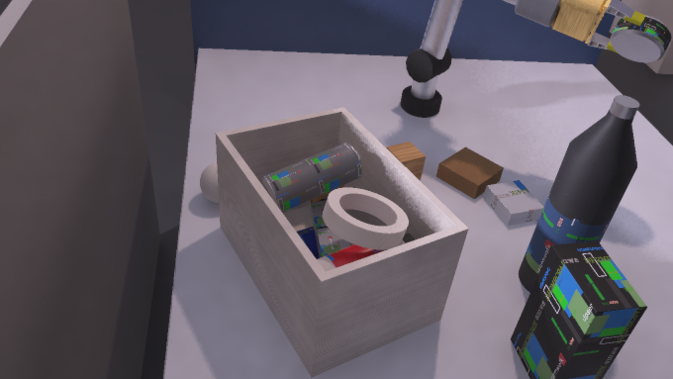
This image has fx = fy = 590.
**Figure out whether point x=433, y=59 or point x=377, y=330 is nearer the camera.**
Point x=377, y=330

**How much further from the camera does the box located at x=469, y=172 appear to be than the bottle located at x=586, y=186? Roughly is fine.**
31 centimeters

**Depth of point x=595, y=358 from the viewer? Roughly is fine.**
65 centimeters

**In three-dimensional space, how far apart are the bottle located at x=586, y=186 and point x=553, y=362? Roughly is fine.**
22 centimeters

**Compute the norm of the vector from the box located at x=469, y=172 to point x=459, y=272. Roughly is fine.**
23 centimeters

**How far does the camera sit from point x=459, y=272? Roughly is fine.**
87 centimeters

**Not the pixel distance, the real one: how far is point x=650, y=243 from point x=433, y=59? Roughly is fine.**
52 centimeters

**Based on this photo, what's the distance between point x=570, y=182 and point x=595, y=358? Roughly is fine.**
22 centimeters

